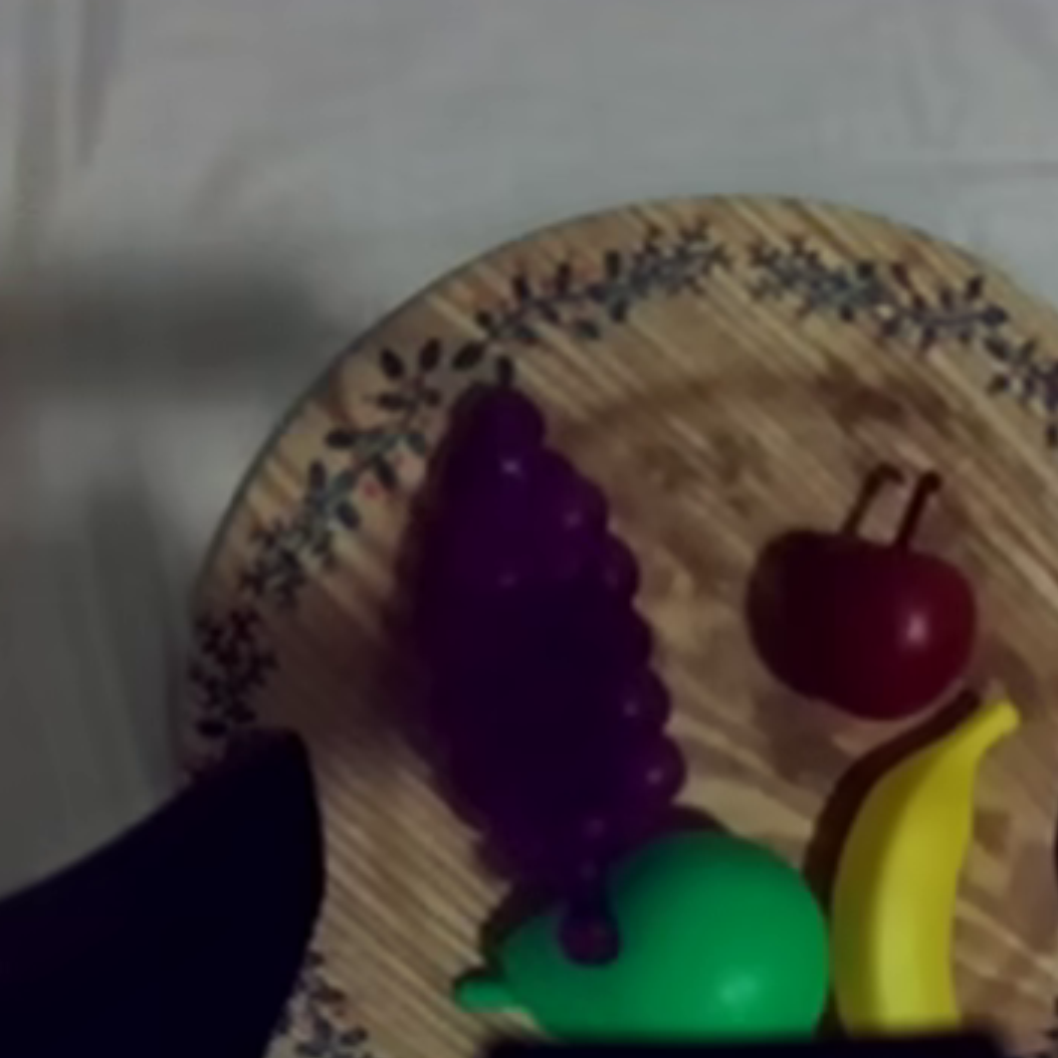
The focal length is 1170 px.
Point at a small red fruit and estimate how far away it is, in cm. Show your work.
Pixel: (860, 604)
Opposite edges: (838, 531), (893, 715)
Size in the image = √((893 - 838)² + (715 - 531)²) = 192 px
Real size ≈ 5.1 cm
Depth = focal length × real size / size in the image = 1170 × 5.1 / 192 = 31.1 cm
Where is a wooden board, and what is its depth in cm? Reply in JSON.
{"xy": [755, 342], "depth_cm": 32.4}
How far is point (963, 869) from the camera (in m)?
0.344
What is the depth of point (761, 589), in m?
0.331
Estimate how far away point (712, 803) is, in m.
0.326
